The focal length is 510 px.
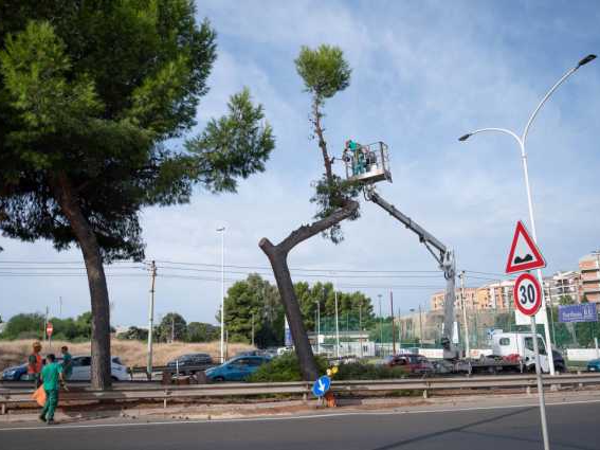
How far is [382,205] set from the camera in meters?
21.3

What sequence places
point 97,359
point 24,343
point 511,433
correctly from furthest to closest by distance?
point 24,343 > point 97,359 > point 511,433

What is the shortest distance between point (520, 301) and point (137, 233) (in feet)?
42.2

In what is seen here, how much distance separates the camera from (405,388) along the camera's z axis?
15.5 m

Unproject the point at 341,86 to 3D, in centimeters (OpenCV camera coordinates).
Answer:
(140, -472, 1722)

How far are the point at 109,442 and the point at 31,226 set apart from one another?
9151 millimetres

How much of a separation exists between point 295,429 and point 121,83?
940 centimetres

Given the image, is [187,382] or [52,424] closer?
[52,424]

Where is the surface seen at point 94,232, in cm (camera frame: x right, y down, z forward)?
(-654, 23, 1596)

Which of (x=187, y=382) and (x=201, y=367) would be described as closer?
(x=187, y=382)

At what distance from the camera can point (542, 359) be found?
27.9m

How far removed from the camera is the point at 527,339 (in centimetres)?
2929

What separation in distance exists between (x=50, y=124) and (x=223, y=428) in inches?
295

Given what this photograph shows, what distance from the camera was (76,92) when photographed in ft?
35.2

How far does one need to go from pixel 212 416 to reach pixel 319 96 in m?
10.6

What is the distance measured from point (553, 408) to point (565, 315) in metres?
29.0

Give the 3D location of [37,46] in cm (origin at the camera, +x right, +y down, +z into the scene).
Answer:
(-542, -369, 1033)

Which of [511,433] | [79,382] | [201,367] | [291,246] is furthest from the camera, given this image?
[201,367]

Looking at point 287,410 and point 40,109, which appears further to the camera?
point 287,410

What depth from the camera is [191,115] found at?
596 inches

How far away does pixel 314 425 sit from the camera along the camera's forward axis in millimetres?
11157

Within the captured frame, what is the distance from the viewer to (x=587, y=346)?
4787 centimetres

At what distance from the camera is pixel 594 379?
18726 millimetres
